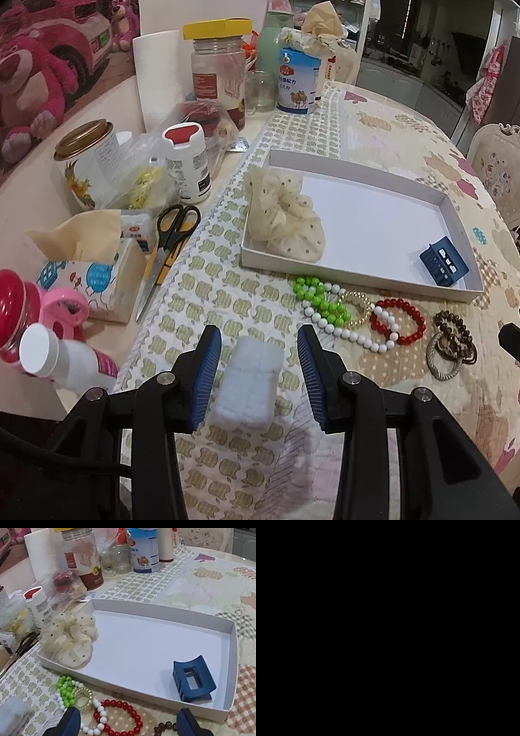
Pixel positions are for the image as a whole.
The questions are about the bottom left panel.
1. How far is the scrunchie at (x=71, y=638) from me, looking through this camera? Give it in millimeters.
343
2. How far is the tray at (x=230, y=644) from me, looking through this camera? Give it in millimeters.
321
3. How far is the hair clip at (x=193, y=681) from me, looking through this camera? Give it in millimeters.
270
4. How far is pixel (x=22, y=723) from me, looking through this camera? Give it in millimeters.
239
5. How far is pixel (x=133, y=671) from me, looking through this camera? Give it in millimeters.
302
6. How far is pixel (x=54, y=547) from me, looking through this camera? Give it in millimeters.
521
